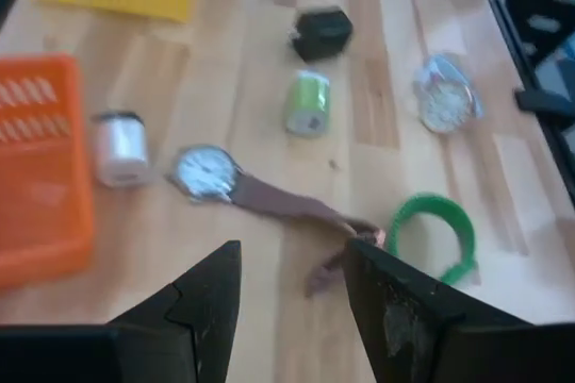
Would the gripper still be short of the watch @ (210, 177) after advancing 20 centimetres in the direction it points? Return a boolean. false
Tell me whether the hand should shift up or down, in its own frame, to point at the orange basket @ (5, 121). up
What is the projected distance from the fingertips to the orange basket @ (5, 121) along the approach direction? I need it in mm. 102 millimetres
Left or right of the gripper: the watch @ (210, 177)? left
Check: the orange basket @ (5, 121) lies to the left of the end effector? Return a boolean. true
